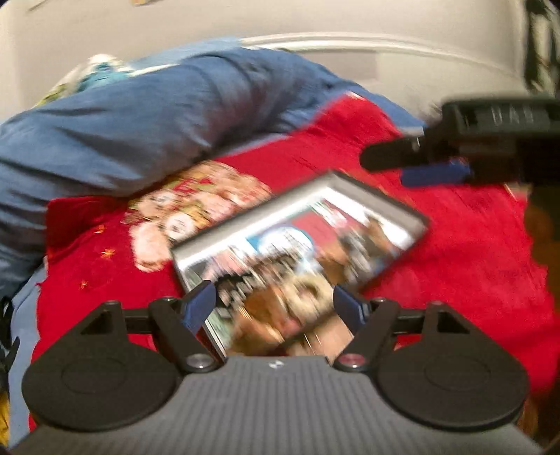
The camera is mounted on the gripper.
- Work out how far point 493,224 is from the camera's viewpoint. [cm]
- About 33.7 centimetres
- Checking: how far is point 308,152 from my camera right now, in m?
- About 0.636 metres
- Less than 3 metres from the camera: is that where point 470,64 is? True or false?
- True
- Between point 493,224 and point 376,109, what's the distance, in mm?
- About 484 millimetres
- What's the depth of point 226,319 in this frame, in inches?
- About 11.4 inches
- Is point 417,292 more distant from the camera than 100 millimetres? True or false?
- True
